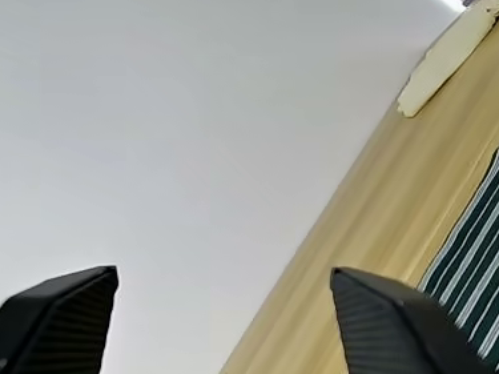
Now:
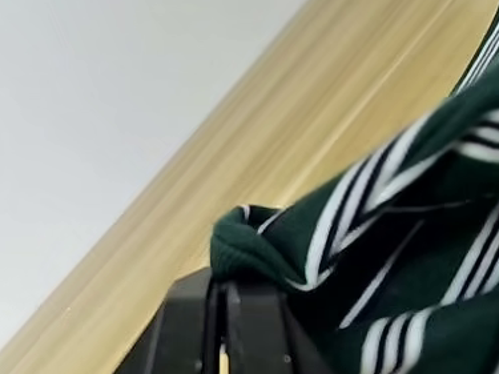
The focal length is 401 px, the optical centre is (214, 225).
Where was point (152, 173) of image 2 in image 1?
[253, 298]
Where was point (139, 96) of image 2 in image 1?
[236, 241]
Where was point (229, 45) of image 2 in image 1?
[300, 189]
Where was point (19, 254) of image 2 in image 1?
out of view
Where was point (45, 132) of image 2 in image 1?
[172, 280]
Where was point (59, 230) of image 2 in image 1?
[187, 355]
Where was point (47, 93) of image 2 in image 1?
[171, 252]
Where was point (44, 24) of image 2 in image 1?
[166, 205]
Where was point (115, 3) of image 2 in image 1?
[211, 180]
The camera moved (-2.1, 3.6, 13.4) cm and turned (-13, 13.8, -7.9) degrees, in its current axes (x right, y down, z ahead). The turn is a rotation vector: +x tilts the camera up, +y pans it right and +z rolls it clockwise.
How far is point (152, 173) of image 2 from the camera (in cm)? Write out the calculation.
In image 1: (253, 298)
Lens distortion: small
With the camera's turn undone = (253, 298) rotated by (13, -13.8, 7.9) degrees = (152, 204)
Shift in y = 204 - 173 = 31 px
Pixels from centre = 204 - 225 = -21 px
Depth = (focal length · move down - pixels from centre · move ahead) / shift = (401 · 3.6 - (-21) · 13.4) / 31 = (1443.6 - (-281.4)) / 31 = 1725 / 31 = 55.6 cm
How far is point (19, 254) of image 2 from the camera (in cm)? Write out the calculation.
In image 1: out of view, so can't triangulate
Depth by eye ≈ 50.4 cm
